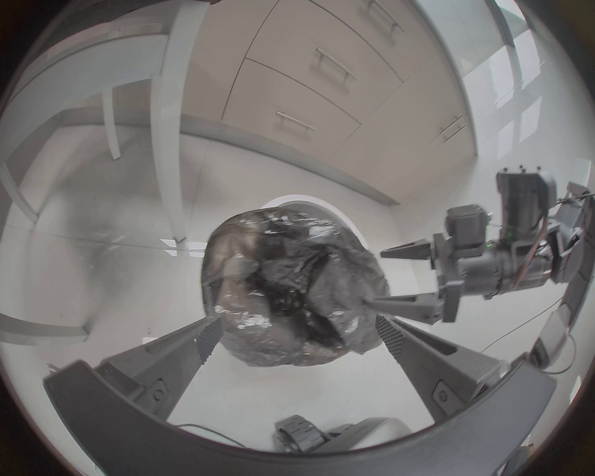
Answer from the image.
[request] What's the z-distance of the spot at 204,165 from the camera? Roughly is fine.
[reply] 464mm.
[request] So how far is the spot at 186,275 from the spot at 199,336? Roughly is fine.
[reply] 328mm.
[request] How far is it from the spot at 405,280 over to the spot at 204,165? Roughly is fine.
[reply] 1146mm.
[request] Give me the range from the camera to the spot at 199,336. Roughly is fine.
[reply] 62mm.
[request] Depth reading at the spot at 405,280? Roughly is fine.
[reply] 838mm.
[request] What's the straight distance from the spot at 418,268 over to the spot at 270,128? Roughly is fine.
[reply] 1168mm.
